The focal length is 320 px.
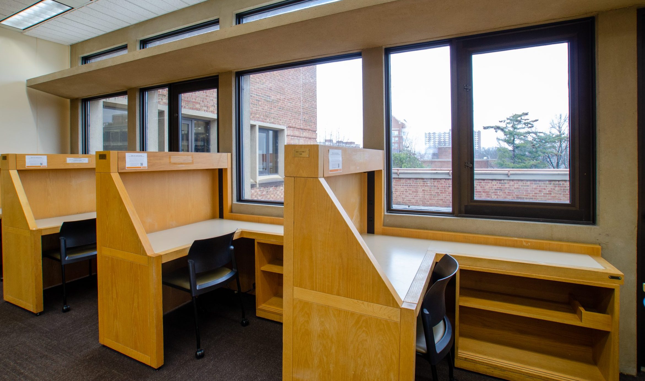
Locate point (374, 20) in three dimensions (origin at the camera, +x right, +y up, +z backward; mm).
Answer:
(351, 1133, -2172)

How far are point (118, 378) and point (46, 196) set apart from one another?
231 cm

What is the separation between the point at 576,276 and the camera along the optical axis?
5.88 ft

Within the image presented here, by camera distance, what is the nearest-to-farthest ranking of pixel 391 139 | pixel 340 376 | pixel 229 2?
1. pixel 340 376
2. pixel 391 139
3. pixel 229 2

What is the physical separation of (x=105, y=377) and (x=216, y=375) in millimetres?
675

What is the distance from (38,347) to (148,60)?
8.13 ft

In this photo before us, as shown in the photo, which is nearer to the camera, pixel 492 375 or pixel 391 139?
pixel 492 375

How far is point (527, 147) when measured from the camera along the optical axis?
2.34 m

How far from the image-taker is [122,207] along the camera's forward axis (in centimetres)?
211

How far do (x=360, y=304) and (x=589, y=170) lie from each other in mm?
1868

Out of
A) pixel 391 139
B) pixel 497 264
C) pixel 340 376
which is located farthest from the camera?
pixel 391 139

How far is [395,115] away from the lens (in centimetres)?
275

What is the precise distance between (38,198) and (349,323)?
3.44 m

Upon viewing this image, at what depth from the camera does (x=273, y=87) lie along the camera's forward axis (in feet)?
11.2

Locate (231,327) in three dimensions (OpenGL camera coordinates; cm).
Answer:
(-73, -110, -260)

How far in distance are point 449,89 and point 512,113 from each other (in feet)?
1.60

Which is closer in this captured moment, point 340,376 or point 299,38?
point 340,376

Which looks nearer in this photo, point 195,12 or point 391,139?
point 391,139

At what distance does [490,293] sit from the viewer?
2.26 meters

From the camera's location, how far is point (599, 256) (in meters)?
2.04

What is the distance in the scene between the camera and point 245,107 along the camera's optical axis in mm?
3492

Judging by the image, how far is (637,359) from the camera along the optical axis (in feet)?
6.76

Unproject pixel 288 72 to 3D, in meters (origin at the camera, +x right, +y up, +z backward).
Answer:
(-0.34, 1.19, -3.26)
